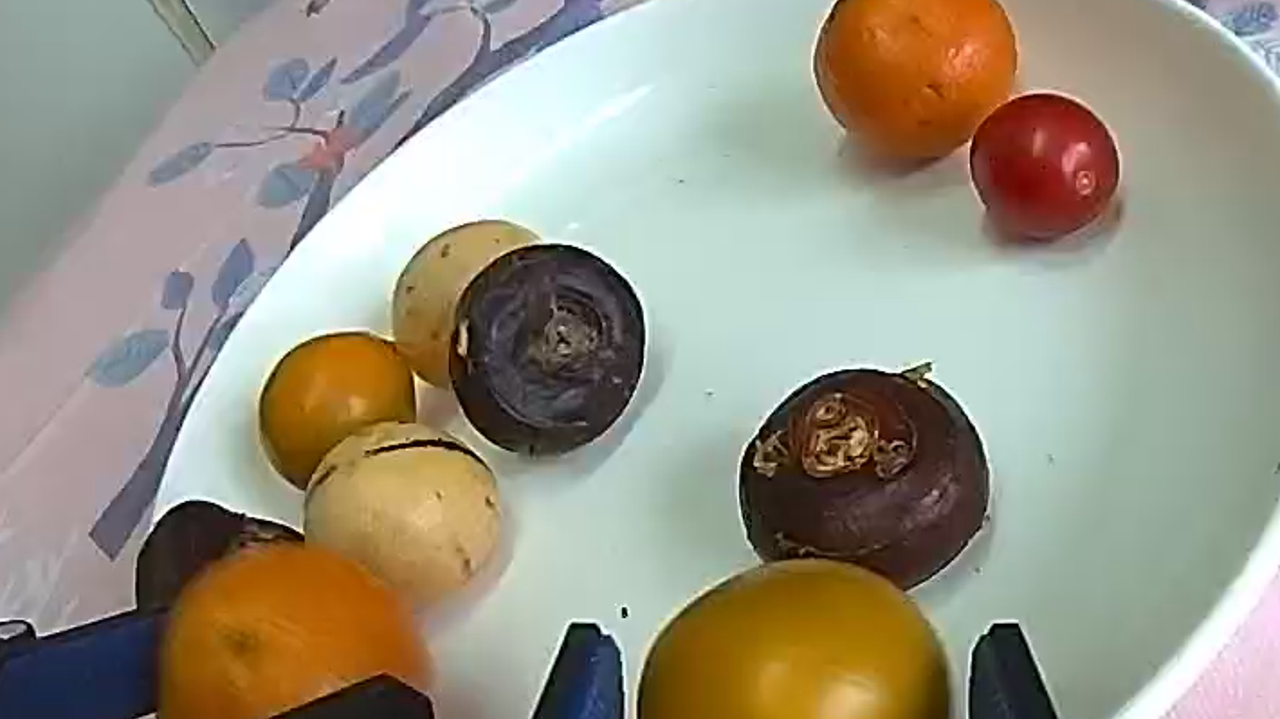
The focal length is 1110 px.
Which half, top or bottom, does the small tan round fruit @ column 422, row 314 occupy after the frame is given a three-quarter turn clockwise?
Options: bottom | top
bottom

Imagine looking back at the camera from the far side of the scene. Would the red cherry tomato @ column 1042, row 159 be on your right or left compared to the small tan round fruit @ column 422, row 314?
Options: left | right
left

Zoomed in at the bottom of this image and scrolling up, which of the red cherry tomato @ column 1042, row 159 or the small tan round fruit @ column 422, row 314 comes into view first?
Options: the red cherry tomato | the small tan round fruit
the small tan round fruit

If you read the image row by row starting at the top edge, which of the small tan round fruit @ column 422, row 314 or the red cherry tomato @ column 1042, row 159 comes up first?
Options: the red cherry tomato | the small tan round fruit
the red cherry tomato

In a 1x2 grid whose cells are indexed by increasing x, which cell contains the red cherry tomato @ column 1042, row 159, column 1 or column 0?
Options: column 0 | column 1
column 1

